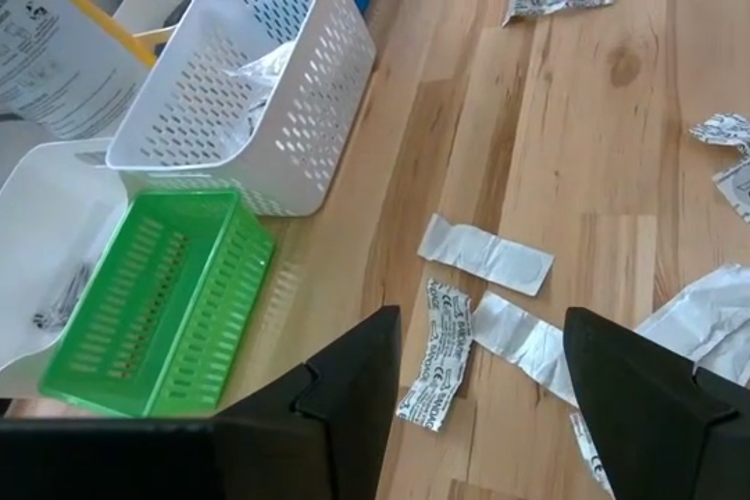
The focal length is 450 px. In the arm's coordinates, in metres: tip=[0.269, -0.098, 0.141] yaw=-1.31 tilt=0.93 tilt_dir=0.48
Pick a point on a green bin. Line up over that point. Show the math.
Green bin: pixel (145, 356)
Going straight down, the gripper lands at: (538, 432)
Error right in the picture ≈ -0.295 m
Error up in the picture ≈ 0.070 m
Picture right, in the arm's axes = (cos(yaw), sin(yaw)) = (cos(-1.31), sin(-1.31)) = (0.258, -0.966)
Picture up, in the arm's axes = (-sin(yaw), cos(yaw)) = (0.966, 0.258)
Move = error right × picture right + error up × picture up = -0.295 × (0.258, -0.966) + 0.070 × (0.966, 0.258) = (-0.008, 0.303) m
New position = tip + move = (0.269, -0.098) + (-0.008, 0.303) = (0.261, 0.205) m
Distance to move = √((-0.008)² + 0.303²) = 0.303 m
Lined up before moving (within 0.02 m)? 0.303 ≥ 0.02, so no
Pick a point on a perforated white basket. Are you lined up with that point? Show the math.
Perforated white basket: pixel (193, 102)
Going straight down, the gripper lands at: (538, 432)
Error right in the picture ≈ -0.255 m
Error up in the picture ≈ 0.268 m
Picture right, in the arm's axes = (cos(yaw), sin(yaw)) = (cos(-1.31), sin(-1.31)) = (0.258, -0.966)
Picture up, in the arm's axes = (-sin(yaw), cos(yaw)) = (0.966, 0.258)
Move = error right × picture right + error up × picture up = -0.255 × (0.258, -0.966) + 0.268 × (0.966, 0.258) = (0.193, 0.315) m
New position = tip + move = (0.269, -0.098) + (0.193, 0.315) = (0.462, 0.217) m
Distance to move = √(0.193² + 0.315²) = 0.369 m
Lined up (within 0.02 m)? 0.369 ≥ 0.02, so no
